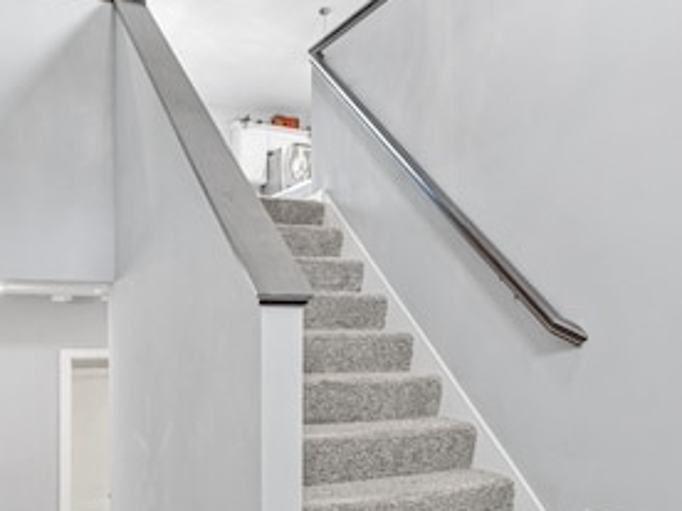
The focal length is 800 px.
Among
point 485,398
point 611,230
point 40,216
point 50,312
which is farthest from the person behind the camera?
point 50,312

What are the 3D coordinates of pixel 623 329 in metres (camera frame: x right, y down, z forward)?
(0.90, 0.23, 2.44)

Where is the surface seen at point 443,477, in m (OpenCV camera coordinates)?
(0.39, 0.85, 2.95)

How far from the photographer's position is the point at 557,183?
9.24 feet

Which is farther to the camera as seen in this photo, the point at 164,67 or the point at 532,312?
the point at 164,67

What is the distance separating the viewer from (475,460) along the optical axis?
3.10 m

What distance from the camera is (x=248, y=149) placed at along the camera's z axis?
8248mm

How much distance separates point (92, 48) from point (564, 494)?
116 inches

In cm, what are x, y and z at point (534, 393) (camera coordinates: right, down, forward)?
(71, 51, 283)

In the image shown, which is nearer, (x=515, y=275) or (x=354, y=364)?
(x=515, y=275)

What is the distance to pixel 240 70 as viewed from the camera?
775 cm

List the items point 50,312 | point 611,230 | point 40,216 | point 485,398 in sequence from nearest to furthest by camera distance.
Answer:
point 611,230, point 485,398, point 40,216, point 50,312

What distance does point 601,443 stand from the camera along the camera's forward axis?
248cm

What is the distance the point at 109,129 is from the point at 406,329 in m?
1.68

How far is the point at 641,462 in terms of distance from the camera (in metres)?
2.32

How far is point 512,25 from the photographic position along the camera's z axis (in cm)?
316

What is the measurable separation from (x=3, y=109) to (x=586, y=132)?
8.42 feet

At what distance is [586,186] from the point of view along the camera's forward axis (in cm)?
266

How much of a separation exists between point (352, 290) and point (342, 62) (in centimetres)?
138

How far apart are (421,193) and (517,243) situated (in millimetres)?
757

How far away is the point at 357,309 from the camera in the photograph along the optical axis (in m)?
3.78

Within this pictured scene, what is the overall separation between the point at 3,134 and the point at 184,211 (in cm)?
132

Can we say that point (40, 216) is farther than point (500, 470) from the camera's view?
Yes
